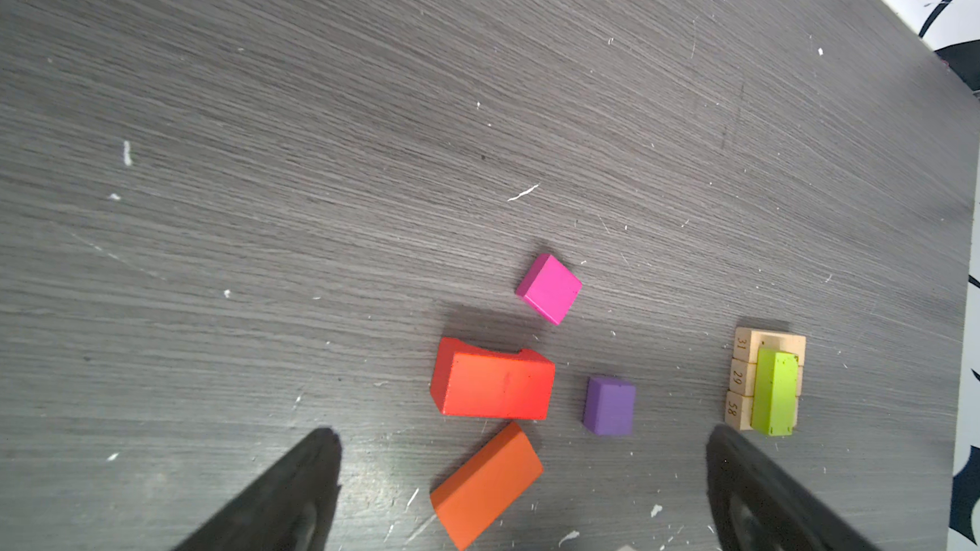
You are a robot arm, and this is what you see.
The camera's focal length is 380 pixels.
A mislabeled point sits on the magenta cube @ <548, 287> although it was supposed to mark the lime green block @ <775, 382>. Is the mistake an offset to the right or left?
Left
If the arm picks up the magenta cube @ <548, 287> and sets it down on the lime green block @ <775, 382>, is its sideways motion in the image rightward?
Yes
